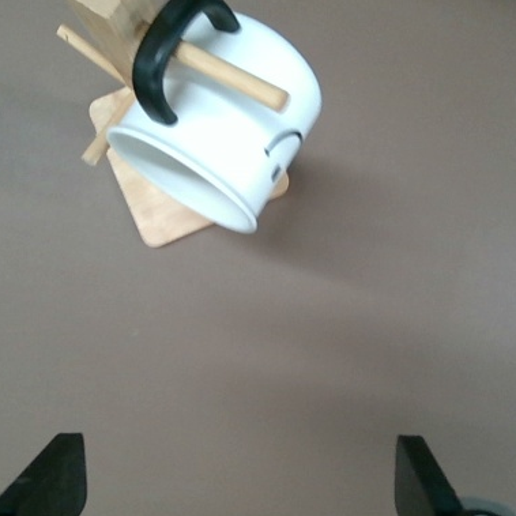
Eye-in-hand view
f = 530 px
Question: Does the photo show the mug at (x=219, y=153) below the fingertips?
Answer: No.

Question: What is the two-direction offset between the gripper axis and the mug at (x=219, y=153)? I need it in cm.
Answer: In the gripper's own frame, pointing the fingers straight at the mug at (x=219, y=153) calls for a shift of 1.6 centimetres to the left and 10.8 centimetres up.

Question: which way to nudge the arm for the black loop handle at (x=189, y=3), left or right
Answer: Left.

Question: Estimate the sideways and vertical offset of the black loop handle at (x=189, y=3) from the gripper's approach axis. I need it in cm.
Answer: The gripper should go 2.6 centimetres to the left and 16.9 centimetres up.

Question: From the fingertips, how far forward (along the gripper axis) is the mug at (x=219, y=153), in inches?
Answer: About 4.0 inches, forward only.

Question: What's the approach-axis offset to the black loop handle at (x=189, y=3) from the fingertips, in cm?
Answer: Close to 7.9 centimetres.

